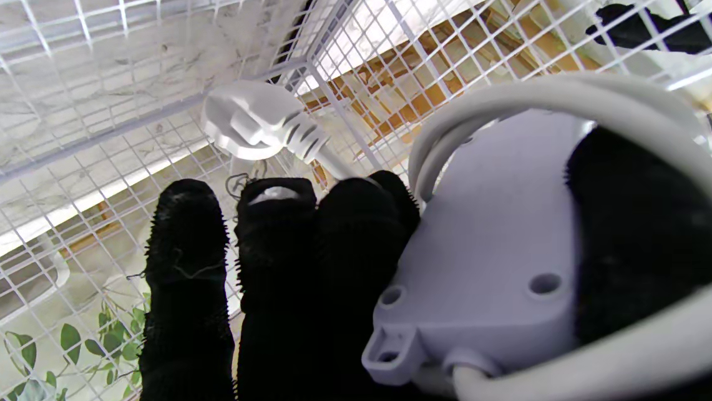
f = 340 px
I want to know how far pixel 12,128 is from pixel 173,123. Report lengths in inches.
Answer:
4.9 in
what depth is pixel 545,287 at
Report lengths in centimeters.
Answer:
6.3 cm
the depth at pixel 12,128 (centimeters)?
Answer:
18.6 cm
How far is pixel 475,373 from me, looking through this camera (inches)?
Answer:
2.5 in
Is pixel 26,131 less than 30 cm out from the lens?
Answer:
yep
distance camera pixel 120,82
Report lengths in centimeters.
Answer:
20.5 cm
